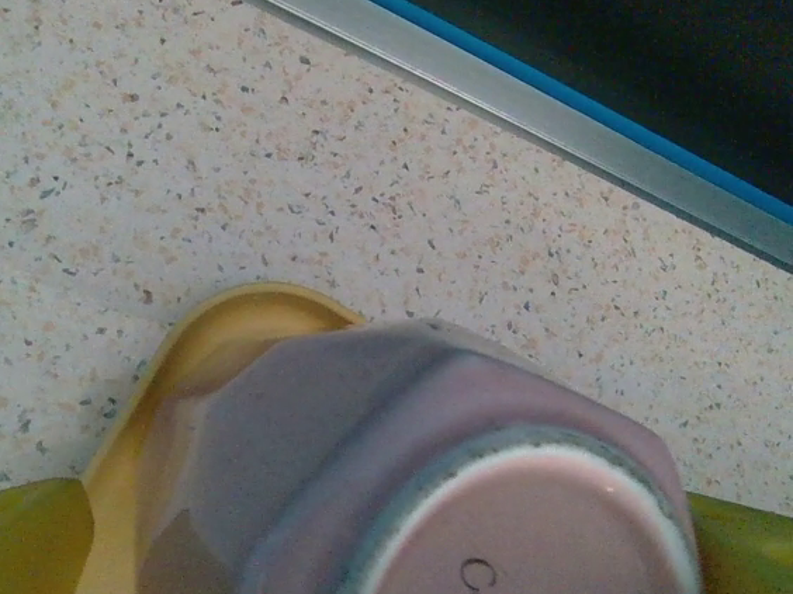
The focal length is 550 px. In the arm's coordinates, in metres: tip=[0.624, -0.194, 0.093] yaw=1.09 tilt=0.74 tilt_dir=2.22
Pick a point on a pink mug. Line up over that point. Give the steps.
Pink mug: at (315, 452)
Going straight down, the gripper lands at: (350, 511)
Error right in the picture ≈ -0.016 m
Error up in the picture ≈ 0.012 m
Picture right, in the arm's axes = (cos(yaw), sin(yaw)) = (cos(1.09), sin(1.09)) = (0.462, 0.887)
Picture up, in the arm's axes = (-sin(yaw), cos(yaw)) = (-0.887, 0.462)
Move = error right × picture right + error up × picture up = -0.016 × (0.462, 0.887) + 0.012 × (-0.887, 0.462) = (-0.018, -0.009) m
Target = tip + move = (0.624, -0.194) + (-0.018, -0.009) = (0.606, -0.203) m
Distance to move = √((-0.018)² + (-0.009)²) = 0.02012 m
Lined up before the move (within 0.02 m)? 0.02012 ≥ 0.02, so no
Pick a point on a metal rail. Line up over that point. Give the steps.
Metal rail: at (456, 73)
Going straight down, the gripper lands at: (350, 511)
Error right in the picture ≈ 0.072 m
Error up in the picture ≈ 0.146 m
Picture right, in the arm's axes = (cos(yaw), sin(yaw)) = (cos(1.09), sin(1.09)) = (0.462, 0.887)
Picture up, in the arm's axes = (-sin(yaw), cos(yaw)) = (-0.887, 0.462)
Move = error right × picture right + error up × picture up = 0.072 × (0.462, 0.887) + 0.146 × (-0.887, 0.462) = (-0.096, 0.131) m
Target = tip + move = (0.624, -0.194) + (-0.096, 0.131) = (0.528, -0.063) m
Distance to move = √((-0.096)² + 0.131²) = 0.162 m
Lined up before the move (within 0.02 m)? 0.162 ≥ 0.02, so no
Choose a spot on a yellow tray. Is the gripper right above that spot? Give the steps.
Yellow tray: at (132, 438)
Going straight down, the gripper lands at: (350, 511)
Error right in the picture ≈ -0.036 m
Error up in the picture ≈ 0.009 m
Picture right, in the arm's axes = (cos(yaw), sin(yaw)) = (cos(1.09), sin(1.09)) = (0.462, 0.887)
Picture up, in the arm's axes = (-sin(yaw), cos(yaw)) = (-0.887, 0.462)
Move = error right × picture right + error up × picture up = -0.036 × (0.462, 0.887) + 0.009 × (-0.887, 0.462) = (-0.025, -0.028) m
Target = tip + move = (0.624, -0.194) + (-0.025, -0.028) = (0.599, -0.222) m
Distance to move = √((-0.025)² + (-0.028)²) = 0.038 m
Lined up (within 0.02 m)? 0.038 ≥ 0.02, so no
